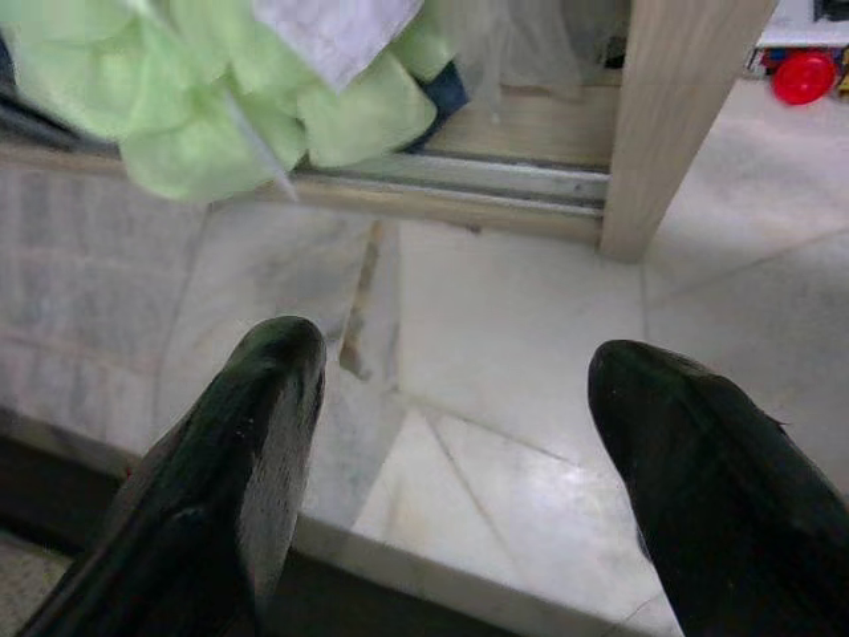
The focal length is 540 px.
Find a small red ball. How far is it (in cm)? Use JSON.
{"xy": [801, 74], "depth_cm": 59.2}
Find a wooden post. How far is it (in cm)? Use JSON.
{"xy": [682, 121], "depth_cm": 28.7}
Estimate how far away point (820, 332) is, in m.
0.600
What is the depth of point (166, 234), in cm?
82.7
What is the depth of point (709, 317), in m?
0.633
